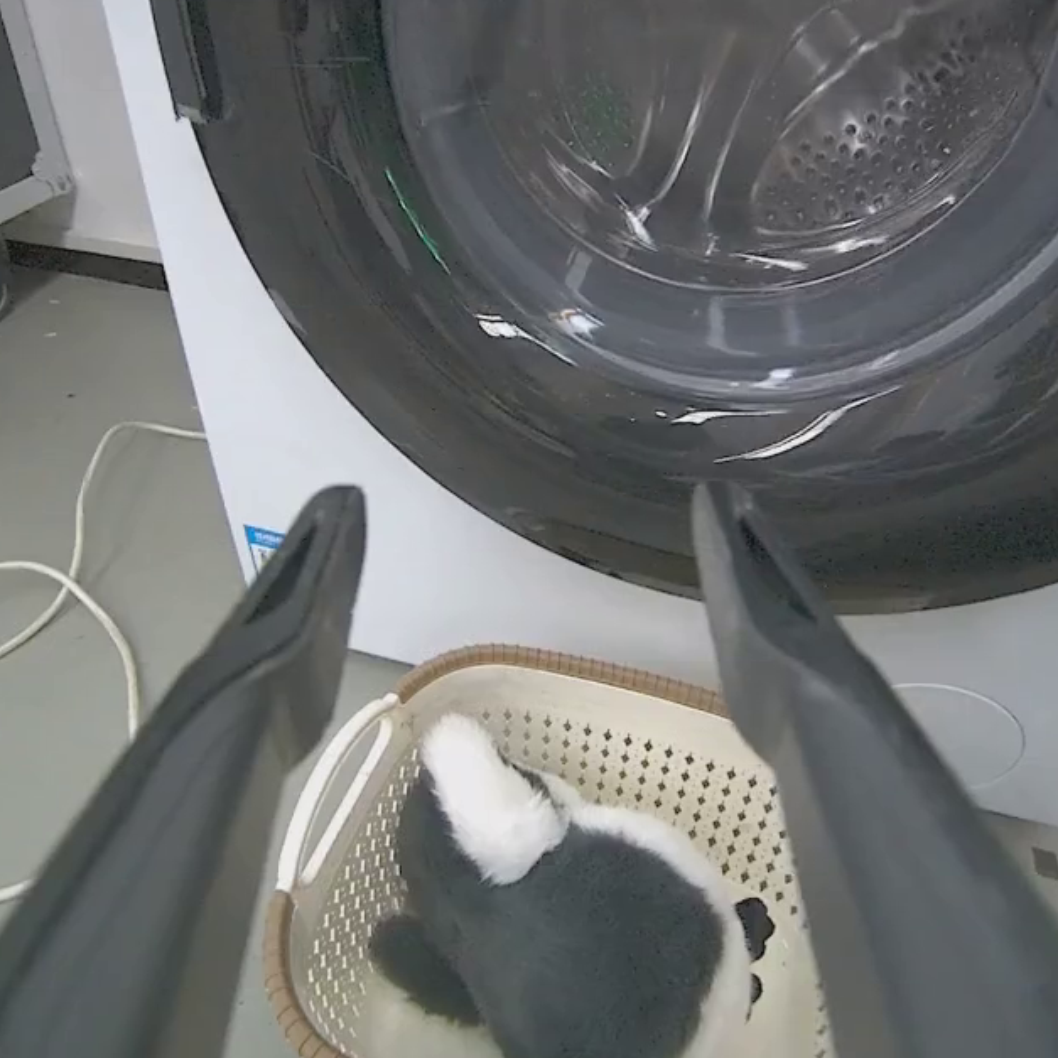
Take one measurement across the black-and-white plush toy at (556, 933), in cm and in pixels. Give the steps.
True span ≈ 20.2 cm
Endpoints: (397, 848), (739, 1032)
Apparent span = sqrt((739 - 397)^2 + (1032 - 848)^2) = 388 px
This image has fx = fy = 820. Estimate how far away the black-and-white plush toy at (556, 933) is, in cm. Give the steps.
Depth = focal length * true span / apparent span = 820 * 20.2 / 388 = 42.7 cm
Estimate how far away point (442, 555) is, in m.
0.55
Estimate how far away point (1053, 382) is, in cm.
32.9
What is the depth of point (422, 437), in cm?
44.3
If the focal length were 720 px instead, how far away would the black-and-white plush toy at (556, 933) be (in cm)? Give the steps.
Depth = focal length * true span / apparent span = 720 * 20.2 / 388 = 37.5 cm
